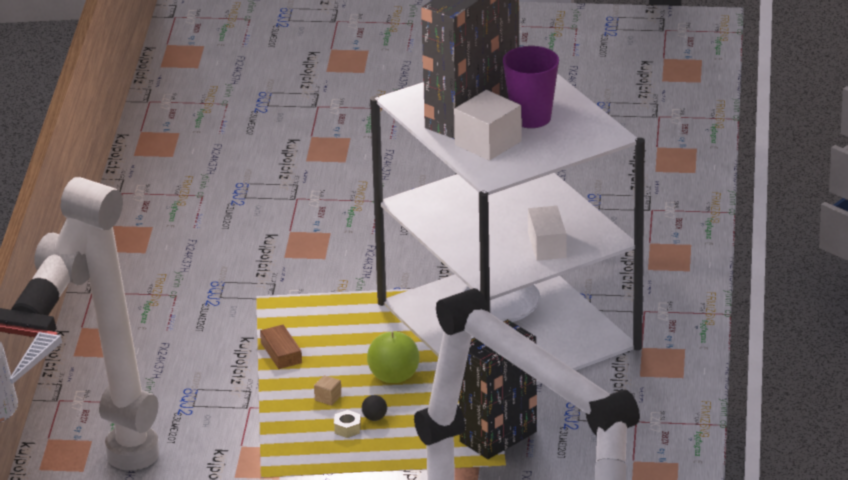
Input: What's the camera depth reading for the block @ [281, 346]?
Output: 5.65 meters
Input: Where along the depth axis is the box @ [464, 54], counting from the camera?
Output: 5.41 meters
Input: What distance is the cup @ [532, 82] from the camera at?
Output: 5.43 meters
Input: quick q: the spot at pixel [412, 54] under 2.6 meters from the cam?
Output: no
